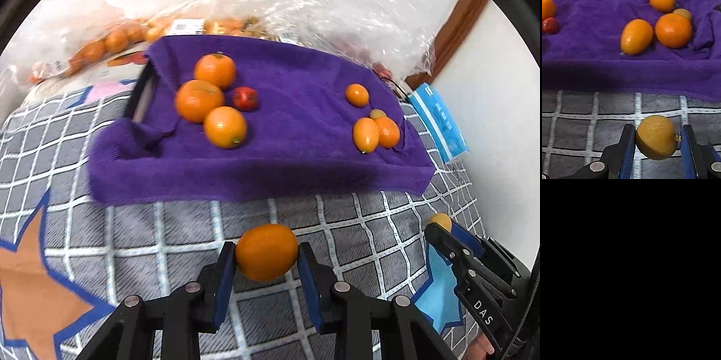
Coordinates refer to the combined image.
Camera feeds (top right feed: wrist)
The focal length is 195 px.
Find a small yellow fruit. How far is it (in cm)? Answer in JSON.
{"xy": [657, 141], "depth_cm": 10.9}
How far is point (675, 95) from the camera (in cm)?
18.0
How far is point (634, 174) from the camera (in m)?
0.142
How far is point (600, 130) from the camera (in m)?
0.165
